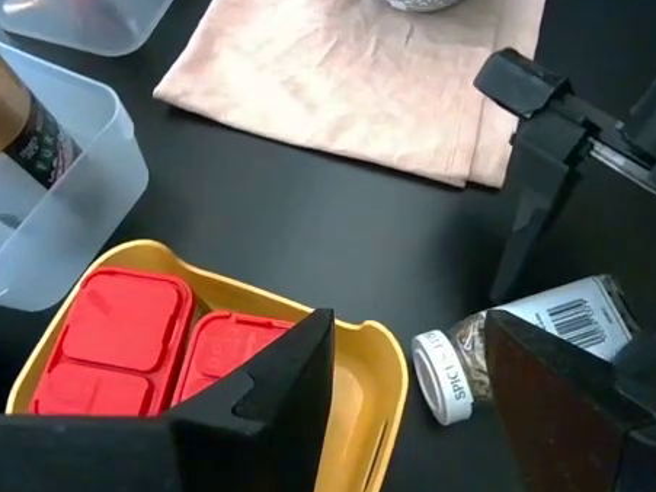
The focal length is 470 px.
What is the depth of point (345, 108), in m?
0.323
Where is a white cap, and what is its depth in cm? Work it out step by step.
Position in the image: (440, 369)
Edges: (426, 334), (457, 421)
Size in the image = sqrt((457 - 426)^2 + (421 - 334)^2) = 92 px
Physical size ≈ 4.2 cm
Distance from the camera = focal length * physical size / size in the image = 470 * 4.2 / 92 = 21.5 cm
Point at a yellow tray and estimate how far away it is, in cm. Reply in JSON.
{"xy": [371, 376], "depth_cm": 24.4}
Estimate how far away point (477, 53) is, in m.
0.344
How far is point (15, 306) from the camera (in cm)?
24.7
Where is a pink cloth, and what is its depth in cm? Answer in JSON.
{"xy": [323, 70], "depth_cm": 33.7}
